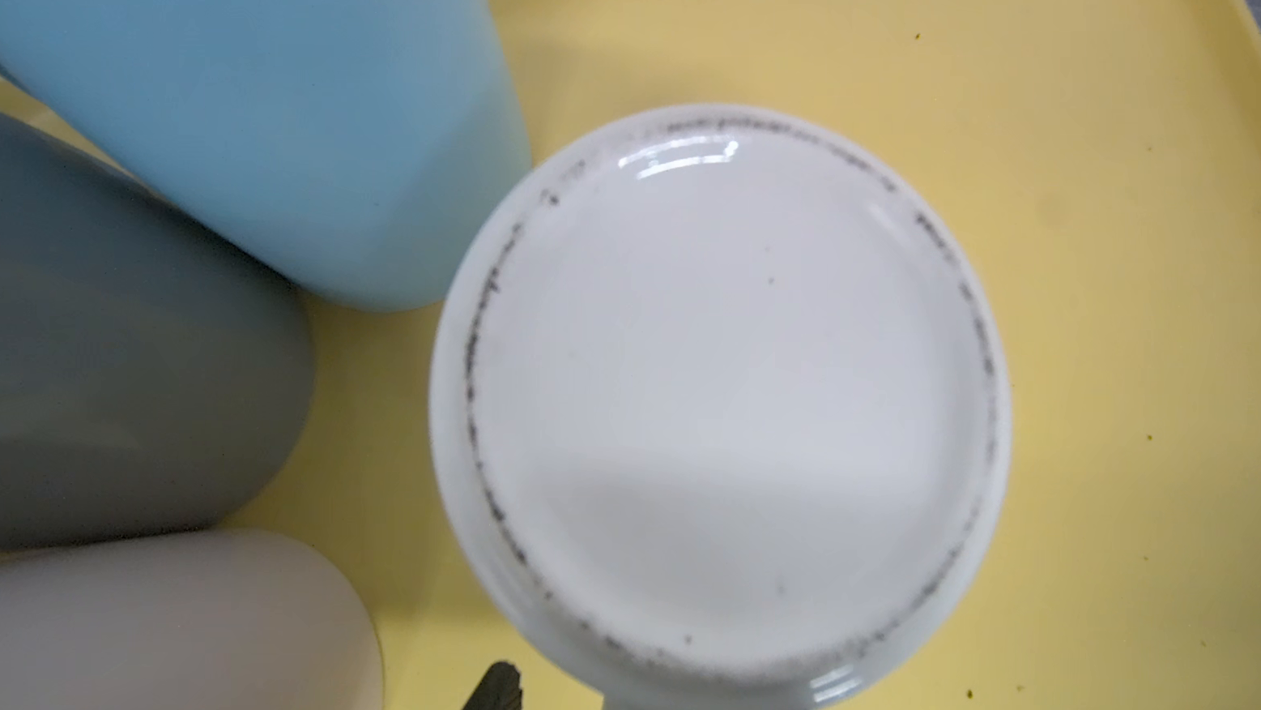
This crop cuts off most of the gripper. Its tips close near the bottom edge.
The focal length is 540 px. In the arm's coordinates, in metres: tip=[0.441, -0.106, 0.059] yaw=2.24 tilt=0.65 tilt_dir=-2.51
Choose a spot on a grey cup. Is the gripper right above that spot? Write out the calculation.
Grey cup: at (53, 322)
Spot straight below the gripper: (626, 626)
Gap right in the picture ≈ -0.095 m
Gap up in the picture ≈ 0.057 m
Picture right, in the arm's axes = (cos(yaw), sin(yaw)) = (cos(2.24), sin(2.24)) = (-0.620, 0.784)
Picture up, in the arm's axes = (-sin(yaw), cos(yaw)) = (-0.784, -0.620)
Move = gap right · picture right + gap up · picture up = -0.095 · (-0.620, 0.784) + 0.057 · (-0.784, -0.620) = (0.014, -0.110) m
New position = tip + move = (0.441, -0.106) + (0.014, -0.110) = (0.455, -0.216) m
Length of the move = √(0.014² + (-0.110)²) = 0.111 m
Lined up (within 0.02 m)? 0.111 ≥ 0.02, so no
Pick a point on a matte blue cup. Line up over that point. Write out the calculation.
Matte blue cup: at (262, 68)
Spot straight below the gripper: (626, 626)
Gap right in the picture ≈ -0.058 m
Gap up in the picture ≈ 0.092 m
Picture right, in the arm's axes = (cos(yaw), sin(yaw)) = (cos(2.24), sin(2.24)) = (-0.620, 0.784)
Picture up, in the arm's axes = (-sin(yaw), cos(yaw)) = (-0.784, -0.620)
Move = gap right · picture right + gap up · picture up = -0.058 · (-0.620, 0.784) + 0.092 · (-0.784, -0.620) = (-0.036, -0.103) m
New position = tip + move = (0.441, -0.106) + (-0.036, -0.103) = (0.405, -0.209) m
Length of the move = √((-0.036)² + (-0.103)²) = 0.109 m
Lined up before the move (within 0.02 m)? 0.109 ≥ 0.02, so no
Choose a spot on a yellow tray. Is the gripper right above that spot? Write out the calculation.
Yellow tray: at (1104, 322)
Spot straight below the gripper: (626, 626)
Gap right in the picture ≈ 0.140 m
Gap up in the picture ≈ 0.078 m
Picture right, in the arm's axes = (cos(yaw), sin(yaw)) = (cos(2.24), sin(2.24)) = (-0.620, 0.784)
Picture up, in the arm's axes = (-sin(yaw), cos(yaw)) = (-0.784, -0.620)
Move = gap right · picture right + gap up · picture up = 0.140 · (-0.620, 0.784) + 0.078 · (-0.784, -0.620) = (-0.148, 0.061) m
New position = tip + move = (0.441, -0.106) + (-0.148, 0.061) = (0.293, -0.045) m
Length of the move = √((-0.148)² + 0.061²) = 0.160 m
Lined up (within 0.02 m)? 0.160 ≥ 0.02, so no
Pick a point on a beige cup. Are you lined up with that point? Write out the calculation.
Beige cup: at (94, 700)
Spot straight below the gripper: (626, 626)
Gap right in the picture ≈ -0.075 m
Gap up in the picture ≈ 0.006 m (measured in the arm's xy plane; from this camera angle, the point appears below the landing spot)
Picture right, in the arm's axes = (cos(yaw), sin(yaw)) = (cos(2.24), sin(2.24)) = (-0.620, 0.784)
Picture up, in the arm's axes = (-sin(yaw), cos(yaw)) = (-0.784, -0.620)
Move = gap right · picture right + gap up · picture up = -0.075 · (-0.620, 0.784) + 0.006 · (-0.784, -0.620) = (0.042, -0.063) m
New position = tip + move = (0.441, -0.106) + (0.042, -0.063) = (0.483, -0.169) m
Length of the move = √(0.042² + (-0.063)²) = 0.076 m
Lined up (within 0.02 m)? 0.076 ≥ 0.02, so no
